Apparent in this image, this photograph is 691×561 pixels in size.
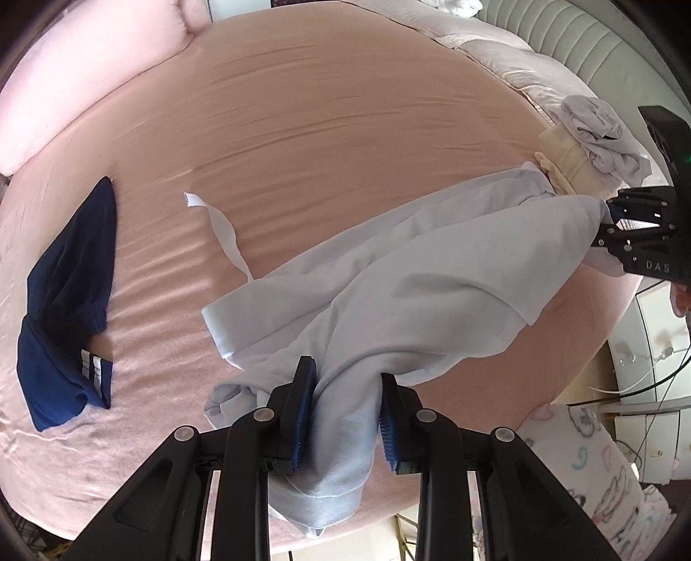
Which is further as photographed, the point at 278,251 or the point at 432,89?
the point at 432,89

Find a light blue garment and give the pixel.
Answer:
[432,276]

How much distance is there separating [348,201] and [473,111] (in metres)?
0.290

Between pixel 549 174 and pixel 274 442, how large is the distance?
1.308 feet

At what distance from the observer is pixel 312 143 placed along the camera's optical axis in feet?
0.863

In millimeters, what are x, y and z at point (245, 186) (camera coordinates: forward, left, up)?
(242, 98, 109)

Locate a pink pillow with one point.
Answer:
(87,56)

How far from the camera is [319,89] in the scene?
30.2 cm

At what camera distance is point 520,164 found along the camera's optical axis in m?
0.277

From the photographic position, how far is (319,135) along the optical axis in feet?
0.880

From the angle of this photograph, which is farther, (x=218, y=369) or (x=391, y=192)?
(x=391, y=192)

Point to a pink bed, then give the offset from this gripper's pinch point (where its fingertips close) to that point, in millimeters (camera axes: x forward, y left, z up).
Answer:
[346,108], offset (157, -5, 276)

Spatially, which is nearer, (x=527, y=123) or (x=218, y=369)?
(x=218, y=369)

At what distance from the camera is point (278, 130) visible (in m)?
0.269

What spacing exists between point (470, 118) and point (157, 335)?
1.555 feet

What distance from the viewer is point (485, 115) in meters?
0.309

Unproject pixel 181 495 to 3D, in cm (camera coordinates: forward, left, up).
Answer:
(4.1, 3.8, -4.8)

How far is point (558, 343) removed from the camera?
0.204 m

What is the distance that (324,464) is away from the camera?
85 mm

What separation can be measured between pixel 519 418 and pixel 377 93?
0.434m

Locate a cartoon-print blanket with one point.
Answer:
(583, 466)
